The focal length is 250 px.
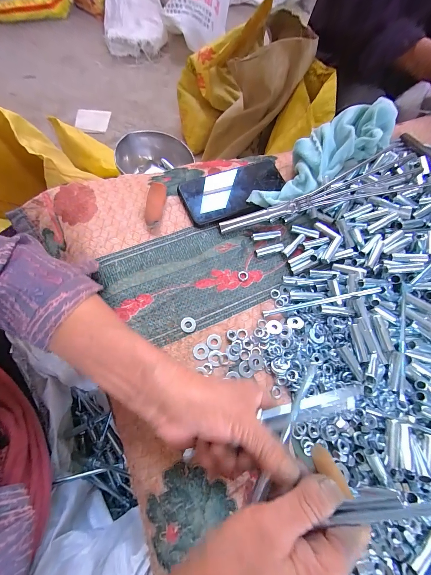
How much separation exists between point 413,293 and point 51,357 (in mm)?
485

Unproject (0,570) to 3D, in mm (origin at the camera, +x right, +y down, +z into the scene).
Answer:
(-149, 196, 174)

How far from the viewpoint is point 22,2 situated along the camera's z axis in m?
1.050

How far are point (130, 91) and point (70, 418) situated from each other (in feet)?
4.611

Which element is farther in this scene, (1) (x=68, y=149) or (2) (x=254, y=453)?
(1) (x=68, y=149)

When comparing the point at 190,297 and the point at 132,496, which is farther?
the point at 132,496

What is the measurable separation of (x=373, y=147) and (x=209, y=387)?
17.01 inches

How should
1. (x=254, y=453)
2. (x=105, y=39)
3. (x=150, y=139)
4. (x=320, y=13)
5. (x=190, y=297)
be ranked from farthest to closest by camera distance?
(x=105, y=39), (x=320, y=13), (x=150, y=139), (x=190, y=297), (x=254, y=453)

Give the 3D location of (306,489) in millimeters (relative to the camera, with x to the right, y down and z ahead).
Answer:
(65, 143, 178)

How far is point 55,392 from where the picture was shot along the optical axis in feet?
1.157

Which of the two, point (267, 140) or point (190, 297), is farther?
point (267, 140)

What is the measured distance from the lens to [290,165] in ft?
1.360

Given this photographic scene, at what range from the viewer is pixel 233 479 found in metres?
0.249

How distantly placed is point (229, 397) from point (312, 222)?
292 millimetres

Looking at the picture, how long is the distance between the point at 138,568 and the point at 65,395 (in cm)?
22.5

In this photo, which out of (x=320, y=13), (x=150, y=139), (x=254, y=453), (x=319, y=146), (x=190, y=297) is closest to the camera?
(x=254, y=453)

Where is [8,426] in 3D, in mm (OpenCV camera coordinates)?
(-219, 147, 265)

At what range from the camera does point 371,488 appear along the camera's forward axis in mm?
243

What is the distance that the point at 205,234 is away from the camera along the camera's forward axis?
1.169 ft

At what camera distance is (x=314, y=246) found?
0.359 meters

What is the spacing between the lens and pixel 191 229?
0.354 metres

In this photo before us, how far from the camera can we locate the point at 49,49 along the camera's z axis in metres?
1.043

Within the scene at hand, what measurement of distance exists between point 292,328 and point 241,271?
0.328 ft
